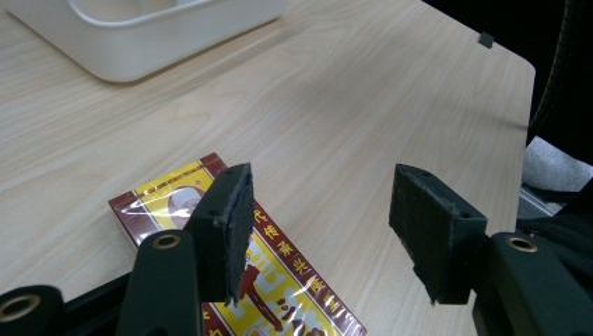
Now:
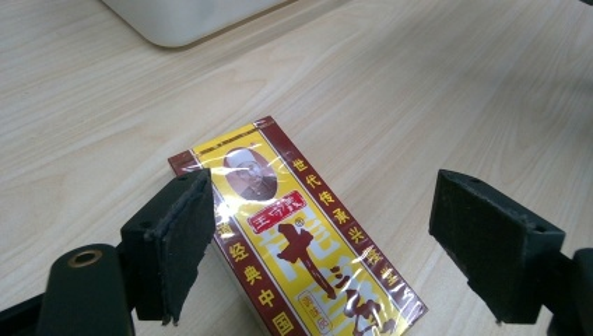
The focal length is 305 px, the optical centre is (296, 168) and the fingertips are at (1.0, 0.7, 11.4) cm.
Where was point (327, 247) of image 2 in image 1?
[273, 280]
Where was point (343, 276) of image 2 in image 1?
[289, 307]
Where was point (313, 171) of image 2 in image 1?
[258, 206]
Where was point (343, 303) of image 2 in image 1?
[289, 334]
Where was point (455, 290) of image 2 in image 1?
[391, 308]
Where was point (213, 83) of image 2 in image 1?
[157, 117]
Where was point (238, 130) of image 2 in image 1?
[183, 168]
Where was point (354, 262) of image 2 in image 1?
[299, 293]
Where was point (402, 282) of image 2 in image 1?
[343, 307]
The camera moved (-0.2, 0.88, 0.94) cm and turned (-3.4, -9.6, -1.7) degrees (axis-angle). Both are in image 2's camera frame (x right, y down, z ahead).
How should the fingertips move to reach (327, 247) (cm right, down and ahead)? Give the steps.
Match in image 1: (273, 280)
Lens distortion: small
Corrected for the turn = (273, 280) rotated by (3.4, 9.6, 1.7) degrees = (321, 260)
Shift in y = 260 - 247 = 13 px
Pixels from centre = 260 - 168 = 92 px
Depth = (focal length * move down - pixels from centre * move ahead) / shift = (305 * 0.88 - 92 * 0.94) / 13 = (268.4 - 86.48) / 13 = 181.92 / 13 = 14.0 cm
Right of the camera = (x - centre x) * depth / focal length = (327 - 296) * 14.0 / 305 = 1.4 cm
Down from the camera = (y - centre y) * depth / focal length = (247 - 168) * 14.0 / 305 = 3.6 cm
Offset = (right, down, depth) - fingertips = (1.4, 3.6, 14.0) - (1.0, 0.7, 11.4) = (0.4, 2.9, 2.6) cm
Would closing now pinch that exact spot? no
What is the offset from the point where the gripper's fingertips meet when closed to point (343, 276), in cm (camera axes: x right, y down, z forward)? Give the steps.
Match in image 1: (289, 307)
Lens distortion: small, but the point shifts too little to triangulate reliably
Estimated depth ~ 12.7 cm
Right of the camera = (x - centre x) * depth / focal length = (343 - 296) * 12.7 / 305 = 2.0 cm
Down from the camera = (y - centre y) * depth / focal length = (276 - 168) * 12.7 / 305 = 4.5 cm
Offset = (right, down, depth) - fingertips = (2.0, 4.5, 12.7) - (1.0, 0.7, 11.4) = (1.0, 3.8, 1.3) cm
Would closing now pinch that exact spot? no
